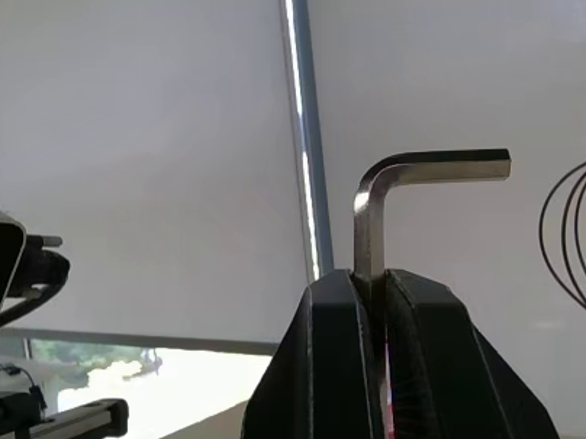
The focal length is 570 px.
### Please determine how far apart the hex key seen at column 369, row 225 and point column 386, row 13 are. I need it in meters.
0.686 meters.

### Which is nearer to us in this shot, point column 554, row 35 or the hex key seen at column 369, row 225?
The hex key seen at column 369, row 225.

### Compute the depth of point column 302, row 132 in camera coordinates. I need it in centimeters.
82.4 centimeters.

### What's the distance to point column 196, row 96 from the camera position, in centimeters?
90.4 centimeters.

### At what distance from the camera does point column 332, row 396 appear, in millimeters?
65 millimeters.

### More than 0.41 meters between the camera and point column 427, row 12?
Yes.

